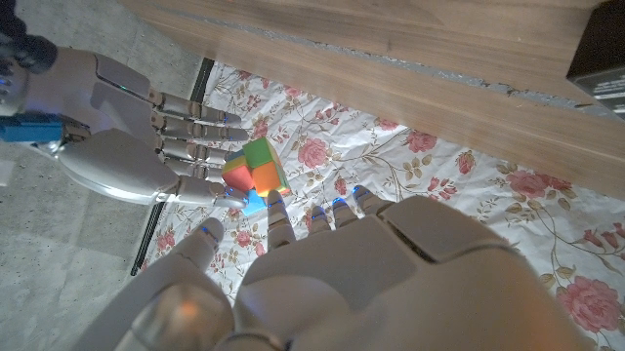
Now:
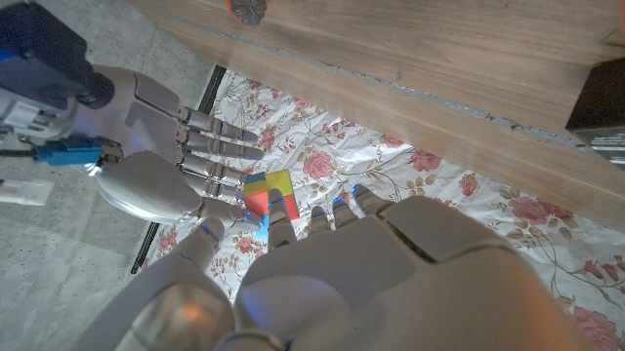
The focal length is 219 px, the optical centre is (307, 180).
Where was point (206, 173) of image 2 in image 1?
[189, 156]
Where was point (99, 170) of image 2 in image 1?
[62, 149]
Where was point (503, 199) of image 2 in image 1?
[501, 174]
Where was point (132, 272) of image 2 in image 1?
[131, 274]
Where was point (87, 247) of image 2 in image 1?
[83, 251]
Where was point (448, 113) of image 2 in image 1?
[442, 84]
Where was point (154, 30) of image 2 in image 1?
[137, 23]
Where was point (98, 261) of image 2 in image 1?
[96, 265]
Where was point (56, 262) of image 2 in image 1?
[52, 268]
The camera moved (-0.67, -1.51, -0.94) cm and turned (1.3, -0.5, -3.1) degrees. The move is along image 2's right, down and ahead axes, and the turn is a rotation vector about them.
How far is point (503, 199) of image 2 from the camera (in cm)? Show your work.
Same point in image 1: (501, 174)
Lens distortion: small
Without the rotation = (501, 174) rotated by (-1.3, 0.5, 3.1) degrees = (504, 190)
Disparity in y = 190 - 199 = -9 px, too small to triangulate
Depth by eye ≈ 44.3 cm
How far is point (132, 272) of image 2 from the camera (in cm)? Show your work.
Same point in image 1: (131, 274)
Lens distortion: small, but non-square pixels can throw off triangulation
Depth by eye ≈ 95.7 cm
